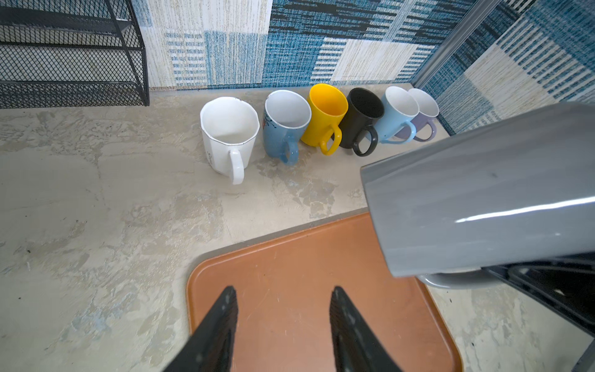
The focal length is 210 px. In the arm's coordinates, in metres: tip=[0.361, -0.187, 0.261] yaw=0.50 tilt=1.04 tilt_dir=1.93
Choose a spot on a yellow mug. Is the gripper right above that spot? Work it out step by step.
Yellow mug: pixel (327, 101)
Spot straight below the gripper: (243, 313)
Gap right in the image ≈ 0.131 m
Gap up in the image ≈ 0.351 m
Image right, in the arm's axes = (cos(yaw), sin(yaw)) = (cos(0.50), sin(0.50)) = (0.878, 0.479)
Image up, in the arm's axes = (-sin(yaw), cos(yaw)) = (-0.479, 0.878)
Move = gap right · image right + gap up · image up = 0.131 · (0.878, 0.479) + 0.351 · (-0.479, 0.878) = (-0.053, 0.371) m
Goal = tip + move = (0.361, -0.187) + (-0.053, 0.371) = (0.308, 0.184) m
Length of the move = √((-0.053)² + 0.371²) = 0.375 m
Lined up (within 0.02 m)? 0.375 ≥ 0.02, so no
